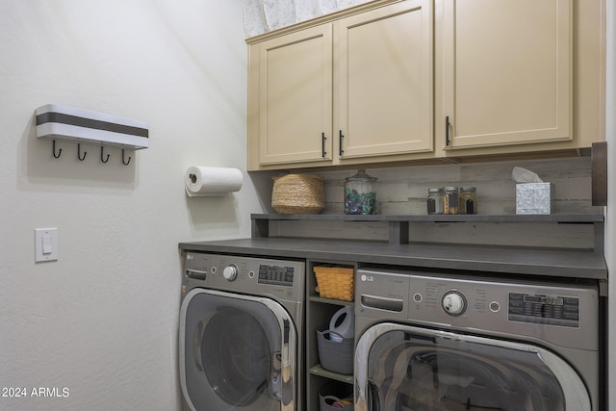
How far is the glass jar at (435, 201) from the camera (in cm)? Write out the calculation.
Edge pixels: (435, 188), (435, 214)
Physical size ≈ 13.1 cm
Apparent size = 214 - 188 = 26 px
Focal length ≈ 390 px
Distance from the camera = focal length * physical size / apparent size = 390 * 13.1 / 26 = 196.5 cm
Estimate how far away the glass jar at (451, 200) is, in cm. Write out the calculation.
Edge pixels: (451, 186), (451, 214)
Physical size ≈ 13.5 cm
Apparent size = 214 - 186 = 28 px
Distance from the camera = focal length * physical size / apparent size = 390 * 13.5 / 28 = 188.0 cm
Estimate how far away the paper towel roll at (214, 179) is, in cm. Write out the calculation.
Edge pixels: (184, 180), (243, 180)
Physical size ≈ 30.5 cm
Apparent size = 243 - 184 = 59 px
Distance from the camera = focal length * physical size / apparent size = 390 * 30.5 / 59 = 201.6 cm
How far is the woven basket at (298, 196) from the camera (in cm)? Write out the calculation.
Edge pixels: (271, 195), (325, 195)
Physical size ≈ 31.7 cm
Apparent size = 325 - 271 = 54 px
Distance from the camera = focal length * physical size / apparent size = 390 * 31.7 / 54 = 228.9 cm
